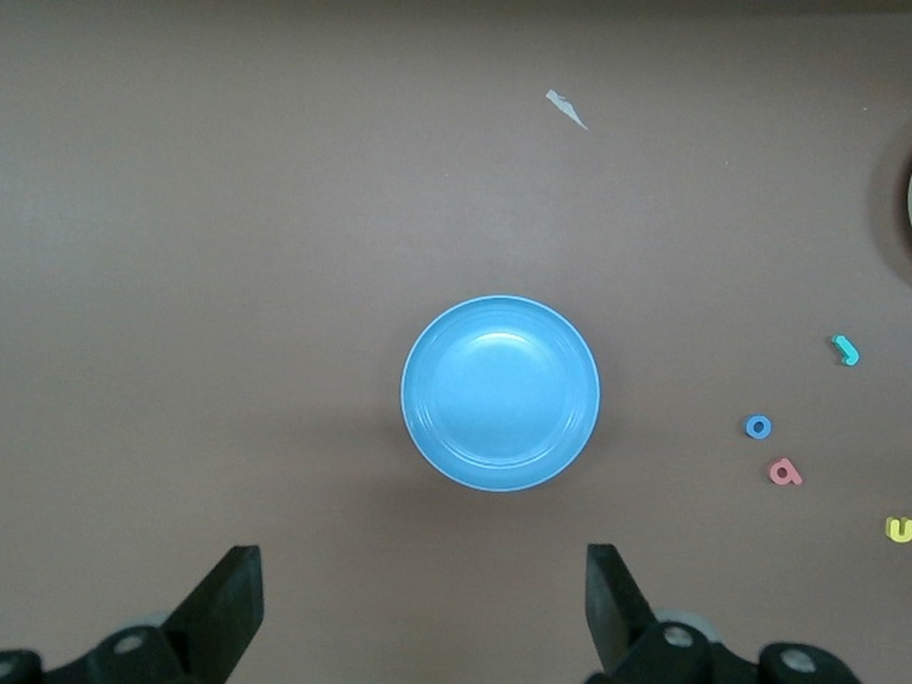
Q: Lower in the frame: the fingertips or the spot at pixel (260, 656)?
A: the spot at pixel (260, 656)
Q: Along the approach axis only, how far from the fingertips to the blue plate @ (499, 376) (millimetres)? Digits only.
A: 402
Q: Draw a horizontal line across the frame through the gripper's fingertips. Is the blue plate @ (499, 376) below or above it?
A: above
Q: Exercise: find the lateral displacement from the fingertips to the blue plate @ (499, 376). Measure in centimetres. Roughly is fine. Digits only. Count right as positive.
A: 5
